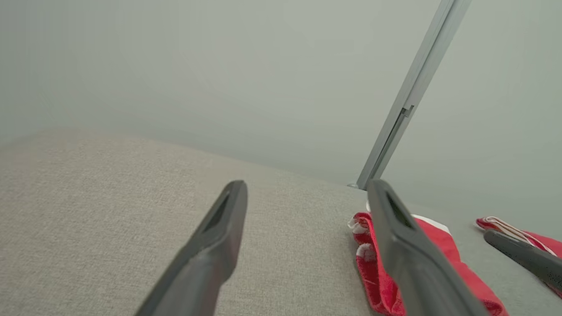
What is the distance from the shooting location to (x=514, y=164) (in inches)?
32.92

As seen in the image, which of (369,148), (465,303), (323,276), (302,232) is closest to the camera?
(465,303)

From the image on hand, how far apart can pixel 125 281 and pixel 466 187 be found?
0.922m

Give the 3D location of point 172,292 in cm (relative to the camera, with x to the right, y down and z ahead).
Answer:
(-2.3, 2.8, 6.7)

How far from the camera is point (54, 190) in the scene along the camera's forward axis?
0.336 m

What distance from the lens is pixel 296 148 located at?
0.804 metres

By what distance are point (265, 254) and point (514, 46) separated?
2.607ft

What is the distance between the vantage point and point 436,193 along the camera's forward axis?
0.885 m

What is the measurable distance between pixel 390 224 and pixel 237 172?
40.0 cm

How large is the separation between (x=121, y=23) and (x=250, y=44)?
27.3cm

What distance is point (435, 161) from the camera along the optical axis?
0.836 m

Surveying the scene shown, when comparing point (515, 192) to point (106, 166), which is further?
point (515, 192)

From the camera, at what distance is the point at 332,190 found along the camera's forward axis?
504mm

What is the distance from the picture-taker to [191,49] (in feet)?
2.261

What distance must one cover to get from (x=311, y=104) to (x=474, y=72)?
425mm

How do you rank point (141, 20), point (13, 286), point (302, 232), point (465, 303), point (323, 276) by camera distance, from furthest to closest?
point (141, 20), point (302, 232), point (323, 276), point (13, 286), point (465, 303)

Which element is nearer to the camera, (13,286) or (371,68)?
(13,286)

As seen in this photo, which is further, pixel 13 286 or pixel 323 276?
pixel 323 276

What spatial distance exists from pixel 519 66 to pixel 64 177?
95.5 cm

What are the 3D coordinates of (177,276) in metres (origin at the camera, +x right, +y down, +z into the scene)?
(-0.023, 0.026, 0.071)

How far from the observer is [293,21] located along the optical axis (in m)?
0.665

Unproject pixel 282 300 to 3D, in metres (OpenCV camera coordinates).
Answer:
(0.002, 0.126, 0.275)

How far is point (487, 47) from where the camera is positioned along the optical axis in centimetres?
68.7
